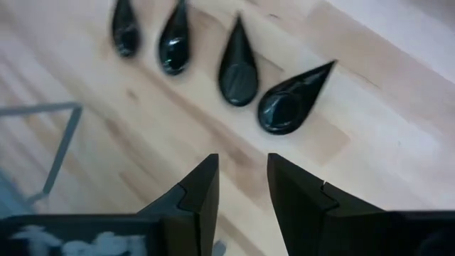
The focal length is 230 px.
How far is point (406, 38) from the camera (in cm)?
19.9
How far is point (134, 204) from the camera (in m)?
0.36
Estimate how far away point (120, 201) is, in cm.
37.4
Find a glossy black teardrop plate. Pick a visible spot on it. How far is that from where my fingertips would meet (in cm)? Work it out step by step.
Where the fingertips would meet: at (248, 165), depth ≈ 10.9 cm
Glossy black teardrop plate: at (288, 100), depth ≈ 23.4 cm
Forward = object depth − fingertip depth = 23.4 − 10.9 = 12.5 cm
Right of the fingertips ≈ 5.2 cm
Down from the fingertips ≈ -4.5 cm
Total distance = √(forward² + right² + down²) = √(12.5² + 5.2² + (-4.5)²) = 14.3 cm
